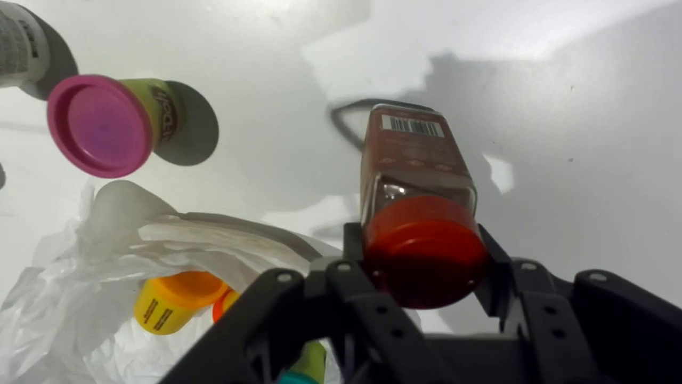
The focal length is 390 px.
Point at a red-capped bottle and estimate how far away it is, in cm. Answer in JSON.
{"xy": [424, 249], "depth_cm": 13.0}
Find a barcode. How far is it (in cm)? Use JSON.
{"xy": [408, 126], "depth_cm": 17.8}
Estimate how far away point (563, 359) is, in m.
0.078
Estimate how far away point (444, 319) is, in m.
0.280
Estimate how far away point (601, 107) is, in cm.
21.3
